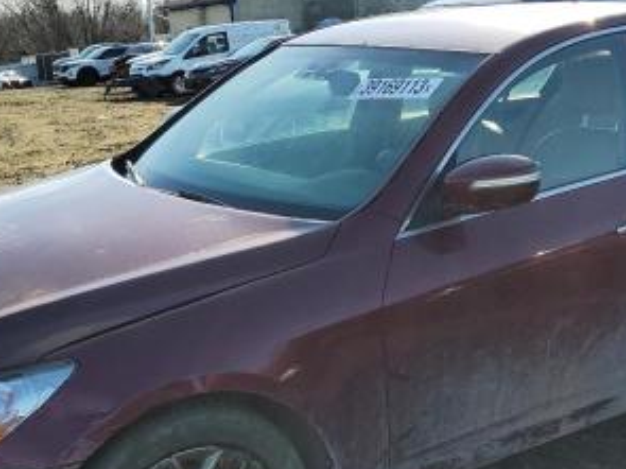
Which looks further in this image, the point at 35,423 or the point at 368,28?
the point at 368,28

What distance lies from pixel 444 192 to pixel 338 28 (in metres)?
1.46

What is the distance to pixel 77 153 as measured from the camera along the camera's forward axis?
571 inches

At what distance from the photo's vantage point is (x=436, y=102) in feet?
11.2

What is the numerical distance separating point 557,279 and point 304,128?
1.05 metres

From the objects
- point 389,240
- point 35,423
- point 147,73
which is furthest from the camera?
point 147,73

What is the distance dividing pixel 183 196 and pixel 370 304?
2.96 feet

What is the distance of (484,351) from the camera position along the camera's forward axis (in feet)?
10.5

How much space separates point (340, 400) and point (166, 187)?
45.4 inches

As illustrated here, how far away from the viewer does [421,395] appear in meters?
3.10

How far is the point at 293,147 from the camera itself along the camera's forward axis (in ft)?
12.0

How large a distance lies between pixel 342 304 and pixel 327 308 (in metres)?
0.05

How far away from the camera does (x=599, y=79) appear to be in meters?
3.71

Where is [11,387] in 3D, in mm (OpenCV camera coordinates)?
(-728, 370, 2557)

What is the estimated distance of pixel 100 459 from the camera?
2.61m

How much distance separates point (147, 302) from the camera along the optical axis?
275 cm

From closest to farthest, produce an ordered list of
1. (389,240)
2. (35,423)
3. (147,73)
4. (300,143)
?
(35,423)
(389,240)
(300,143)
(147,73)

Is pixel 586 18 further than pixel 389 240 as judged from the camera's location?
Yes

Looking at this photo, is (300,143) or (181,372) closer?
(181,372)

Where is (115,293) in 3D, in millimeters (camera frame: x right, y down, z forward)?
(-515, 156, 2775)

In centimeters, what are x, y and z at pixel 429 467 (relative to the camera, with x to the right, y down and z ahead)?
(36, 71, 318)

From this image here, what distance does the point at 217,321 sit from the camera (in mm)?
2762

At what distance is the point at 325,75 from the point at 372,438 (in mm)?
1505
